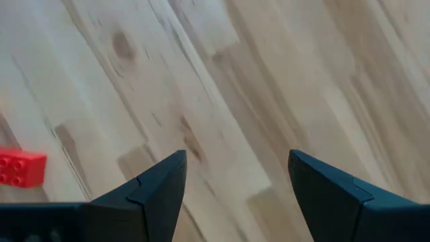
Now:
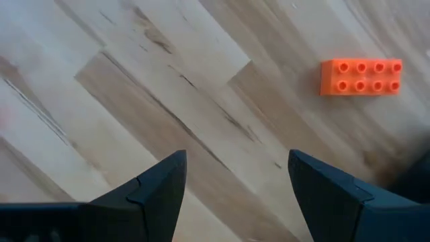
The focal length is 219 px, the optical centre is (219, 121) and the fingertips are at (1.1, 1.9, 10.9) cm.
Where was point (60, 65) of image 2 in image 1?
[108, 147]
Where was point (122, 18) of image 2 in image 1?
[168, 122]
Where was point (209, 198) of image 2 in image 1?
out of view
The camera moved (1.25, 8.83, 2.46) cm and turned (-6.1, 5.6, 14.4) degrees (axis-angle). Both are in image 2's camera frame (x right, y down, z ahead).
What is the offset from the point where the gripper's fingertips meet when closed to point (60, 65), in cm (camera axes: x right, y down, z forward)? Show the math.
Same point in image 1: (108, 147)
Lens distortion: small
With the camera's turn undone = (108, 147) rotated by (6.1, -5.6, -14.4) degrees = (89, 155)
Disparity in y = 155 - 65 = 90 px
Pixels from centre = 155 - 121 = 34 px
Depth = (focal length · move down - pixels from centre · move ahead) / disparity = (219 · 8.83 - 34 · 2.46) / 90 = (1933.77 - 83.64) / 90 = 1850.13 / 90 = 20.6 cm
Right of the camera ≈ -15.2 cm
Down from the camera ≈ -5.4 cm
From the fingertips = (right, down, depth) - fingertips = (-15.2, -5.4, 20.6) - (1.1, 1.9, 10.9) = (-16.3, -7.3, 9.7) cm
Between the fingers? no
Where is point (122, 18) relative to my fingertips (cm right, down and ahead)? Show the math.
Same point in image 1: (168, 122)
Lens distortion: small
With the camera's turn undone = (168, 122) rotated by (6.1, -5.6, -14.4) degrees = (144, 114)
Disparity in y = 114 - 18 = 96 px
Pixels from centre = 114 - 121 = -7 px
Depth = (focal length · move down - pixels from centre · move ahead) / disparity = (219 · 8.83 - (-7) · 2.46) / 96 = (1933.77 - (-17.22)) / 96 = 1950.99 / 96 = 20.3 cm
Right of the camera ≈ -9.1 cm
Down from the camera ≈ -9.7 cm
From the fingertips = (right, down, depth) - fingertips = (-9.1, -9.7, 20.3) - (1.1, 1.9, 10.9) = (-10.2, -11.6, 9.4) cm
Between the fingers? no
